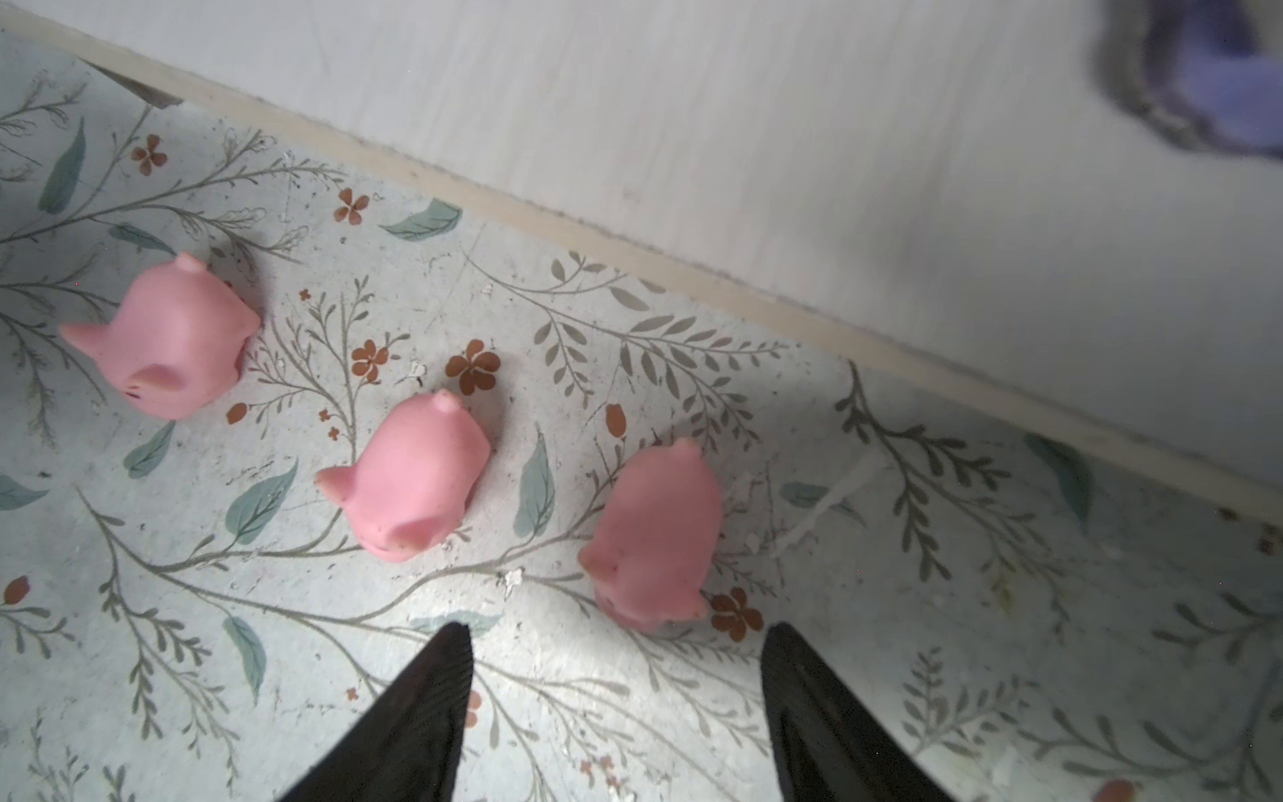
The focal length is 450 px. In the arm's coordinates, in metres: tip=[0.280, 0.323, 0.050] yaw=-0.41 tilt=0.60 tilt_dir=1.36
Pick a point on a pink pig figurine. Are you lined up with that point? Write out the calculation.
Pink pig figurine: at (648, 555)
Going straight down, the gripper lands at: (621, 620)
Error right in the image ≈ 0.007 m
Error up in the image ≈ 0.014 m
Image right, in the arm's axes = (cos(yaw), sin(yaw)) = (cos(-0.41), sin(-0.41)) = (0.917, -0.399)
Image up, in the arm's axes = (-sin(yaw), cos(yaw)) = (0.399, 0.917)
Move = error right × image right + error up × image up = 0.007 × (0.917, -0.399) + 0.014 × (0.399, 0.917) = (0.012, 0.010) m
Target = tip + move = (0.280, 0.323) + (0.012, 0.010) = (0.292, 0.333) m
Distance to move = √(0.012² + 0.010²) = 0.016 m
Lined up (within 0.02 m)? 0.016 < 0.02, so yes
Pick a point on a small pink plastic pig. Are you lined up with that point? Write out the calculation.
Small pink plastic pig: at (167, 349)
Going straight down, the gripper lands at: (621, 620)
Error right in the image ≈ -0.131 m
Error up in the image ≈ 0.066 m
Image right, in the arm's axes = (cos(yaw), sin(yaw)) = (cos(-0.41), sin(-0.41)) = (0.917, -0.399)
Image up, in the arm's axes = (-sin(yaw), cos(yaw)) = (0.399, 0.917)
Move = error right × image right + error up × image up = -0.131 × (0.917, -0.399) + 0.066 × (0.399, 0.917) = (-0.094, 0.113) m
Target = tip + move = (0.280, 0.323) + (-0.094, 0.113) = (0.186, 0.436) m
Distance to move = √((-0.094)² + 0.113²) = 0.147 m
Lined up (within 0.02 m)? 0.147 ≥ 0.02, so no
